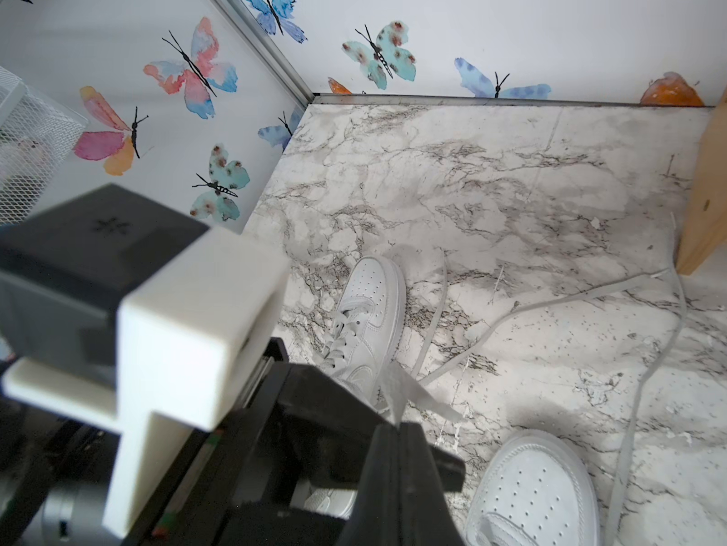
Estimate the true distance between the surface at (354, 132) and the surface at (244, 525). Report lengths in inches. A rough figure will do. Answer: 23
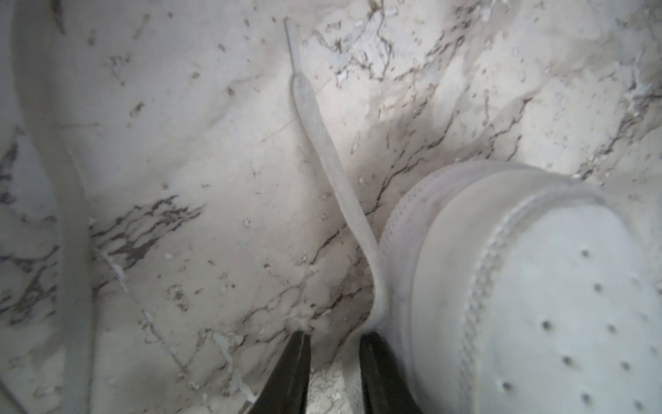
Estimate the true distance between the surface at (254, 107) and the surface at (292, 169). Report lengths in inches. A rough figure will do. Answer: 1
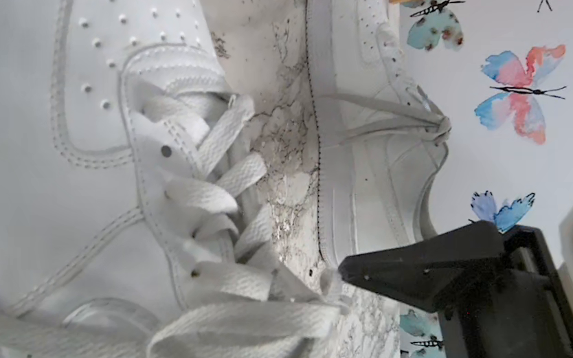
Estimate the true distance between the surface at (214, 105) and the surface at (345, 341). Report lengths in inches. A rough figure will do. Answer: 17
